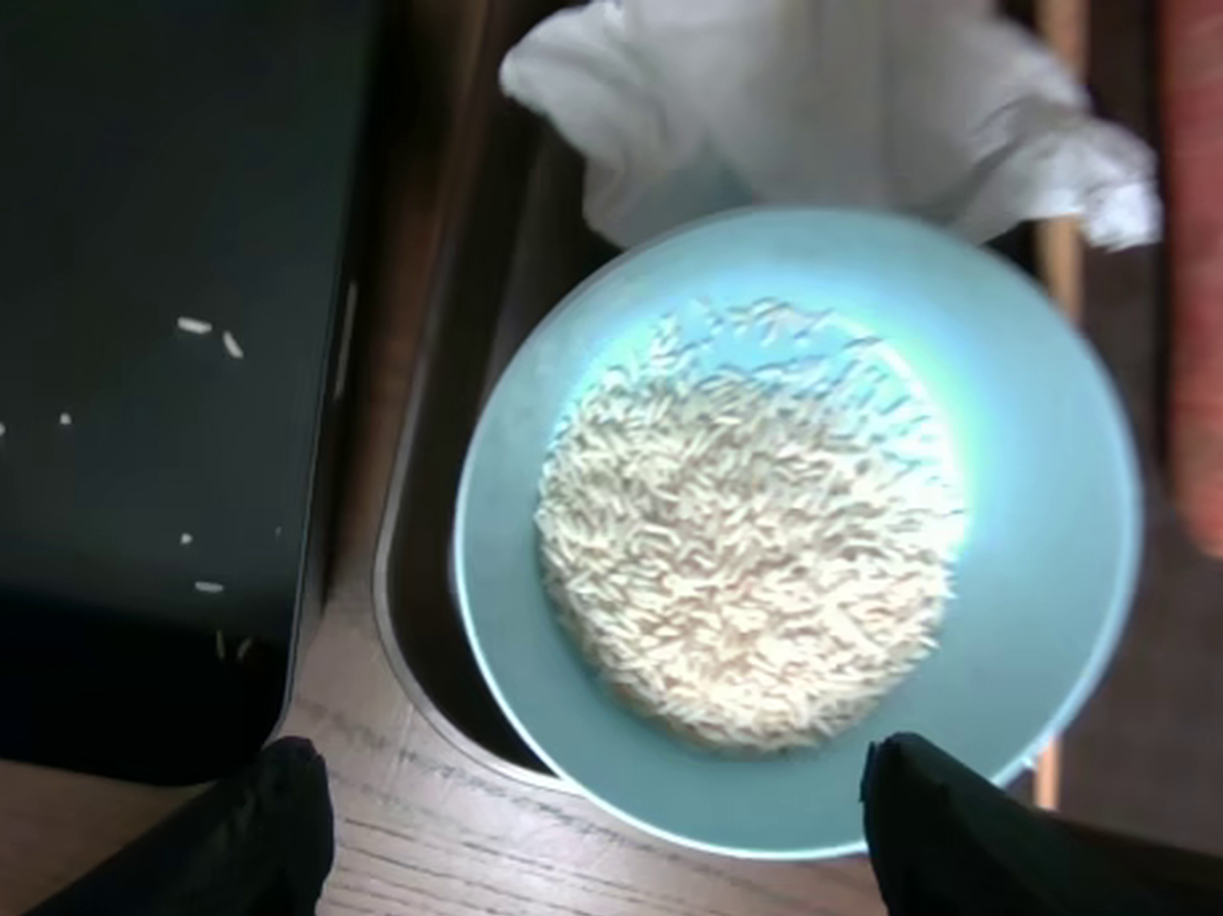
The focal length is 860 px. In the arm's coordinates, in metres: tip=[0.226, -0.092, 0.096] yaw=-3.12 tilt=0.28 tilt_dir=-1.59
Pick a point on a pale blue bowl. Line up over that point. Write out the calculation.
Pale blue bowl: at (1001, 366)
Going straight down, the gripper lands at: (580, 563)
Offset right in the image ≈ 0.079 m
Offset up in the image ≈ 0.043 m
Image right, in the arm's axes = (cos(yaw), sin(yaw)) = (cos(-3.12), sin(-3.12)) = (-1.000, -0.022)
Image up, in the arm's axes = (-sin(yaw), cos(yaw)) = (0.022, -1.000)
Move = offset right × image right + offset up × image up = 0.079 × (-1.000, -0.022) + 0.043 × (0.022, -1.000) = (-0.078, -0.045) m
New position = tip + move = (0.226, -0.092) + (-0.078, -0.045) = (0.148, -0.137) m
Length of the move = √((-0.078)² + (-0.045)²) = 0.090 m
Lined up before the move (within 0.02 m)? 0.090 ≥ 0.02, so no
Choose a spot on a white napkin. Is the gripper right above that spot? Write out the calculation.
White napkin: at (880, 104)
Going straight down, the gripper lands at: (580, 563)
Offset right in the image ≈ 0.059 m
Offset up in the image ≈ 0.095 m
Image right, in the arm's axes = (cos(yaw), sin(yaw)) = (cos(-3.12), sin(-3.12)) = (-1.000, -0.022)
Image up, in the arm's axes = (-sin(yaw), cos(yaw)) = (0.022, -1.000)
Move = offset right × image right + offset up × image up = 0.059 × (-1.000, -0.022) + 0.095 × (0.022, -1.000) = (-0.057, -0.096) m
New position = tip + move = (0.226, -0.092) + (-0.057, -0.096) = (0.169, -0.188) m
Length of the move = √((-0.057)² + (-0.096)²) = 0.112 m
Lined up (within 0.02 m)? 0.112 ≥ 0.02, so no
